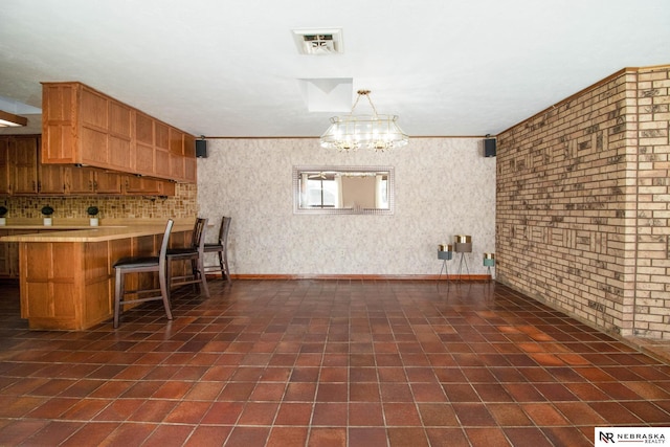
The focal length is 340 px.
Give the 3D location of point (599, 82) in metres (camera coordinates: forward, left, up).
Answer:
(3.35, -2.63, 1.41)

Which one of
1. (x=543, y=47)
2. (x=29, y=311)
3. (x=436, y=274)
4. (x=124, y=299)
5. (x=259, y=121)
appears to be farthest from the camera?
(x=436, y=274)

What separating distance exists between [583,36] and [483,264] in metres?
3.81

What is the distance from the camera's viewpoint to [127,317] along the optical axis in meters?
3.74

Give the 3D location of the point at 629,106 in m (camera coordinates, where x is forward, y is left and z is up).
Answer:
(3.07, -2.69, 1.07)

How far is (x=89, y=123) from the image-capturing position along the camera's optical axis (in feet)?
11.6

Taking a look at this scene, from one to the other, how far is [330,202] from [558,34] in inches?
156

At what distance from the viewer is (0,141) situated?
5.55 meters

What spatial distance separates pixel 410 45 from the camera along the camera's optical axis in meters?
2.64

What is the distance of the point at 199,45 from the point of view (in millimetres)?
2643

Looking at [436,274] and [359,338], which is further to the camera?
[436,274]

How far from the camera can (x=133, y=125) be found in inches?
170

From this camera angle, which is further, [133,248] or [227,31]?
[133,248]

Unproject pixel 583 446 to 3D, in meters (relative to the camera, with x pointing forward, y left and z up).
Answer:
(1.70, -1.26, -1.13)

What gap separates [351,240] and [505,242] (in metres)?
2.50

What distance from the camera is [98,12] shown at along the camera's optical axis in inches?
86.9

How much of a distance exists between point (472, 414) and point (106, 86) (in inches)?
172

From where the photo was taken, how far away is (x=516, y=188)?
5.04m

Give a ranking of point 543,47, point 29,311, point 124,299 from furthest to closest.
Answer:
point 124,299 > point 29,311 > point 543,47

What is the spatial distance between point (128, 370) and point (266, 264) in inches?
136

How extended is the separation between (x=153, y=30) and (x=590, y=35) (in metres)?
3.20

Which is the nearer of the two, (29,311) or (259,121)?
(29,311)

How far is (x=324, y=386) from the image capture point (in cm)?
228
